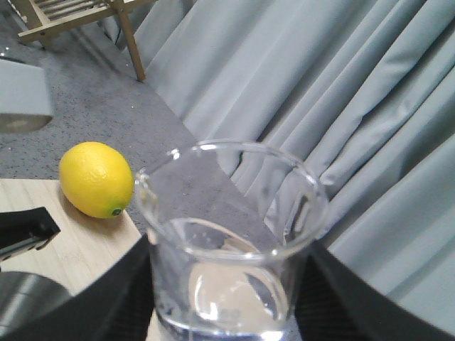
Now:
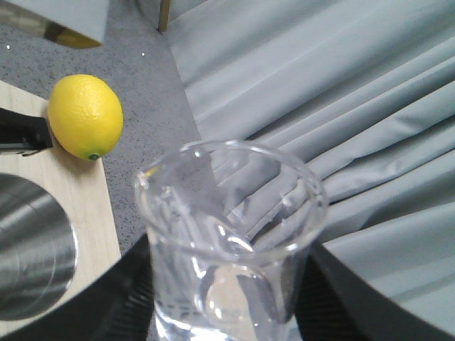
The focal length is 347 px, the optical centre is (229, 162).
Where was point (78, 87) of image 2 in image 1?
[79, 156]
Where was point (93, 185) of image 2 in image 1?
[127, 238]
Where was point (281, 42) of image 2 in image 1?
[251, 41]
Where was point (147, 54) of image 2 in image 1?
[136, 105]
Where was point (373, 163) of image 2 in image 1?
[384, 112]
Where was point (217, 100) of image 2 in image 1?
[215, 119]
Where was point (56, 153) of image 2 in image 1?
[83, 222]
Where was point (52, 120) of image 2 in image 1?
[68, 194]
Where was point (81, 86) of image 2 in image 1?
[81, 154]
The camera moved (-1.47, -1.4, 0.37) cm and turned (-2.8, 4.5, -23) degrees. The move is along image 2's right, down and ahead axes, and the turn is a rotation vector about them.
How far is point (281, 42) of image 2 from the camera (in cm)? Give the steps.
In image 1: (251, 41)
Lens distortion: small
Corrected for the turn = (251, 41) rotated by (2.8, -4.5, 23) degrees = (274, 36)
Parallax in x = 274 − 281 = -7 px, too small to triangulate
Depth by eye ≈ 74.8 cm
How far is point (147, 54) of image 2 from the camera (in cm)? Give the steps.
In image 1: (136, 105)
Lens distortion: small
Corrected for the turn = (136, 105) rotated by (2.8, -4.5, 23) degrees = (140, 48)
Parallax in x = 140 − 147 = -7 px, too small to triangulate
Depth by eye ≈ 68.8 cm
